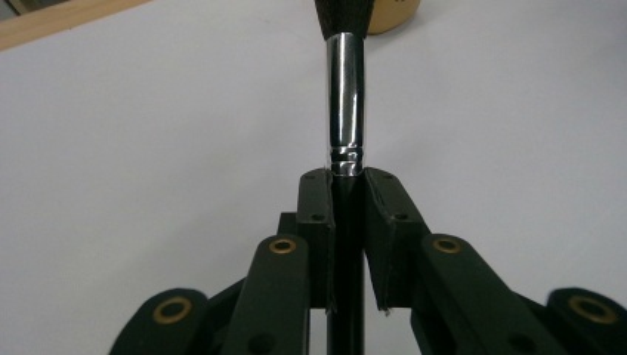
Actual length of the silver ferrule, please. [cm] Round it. It's 4cm long.
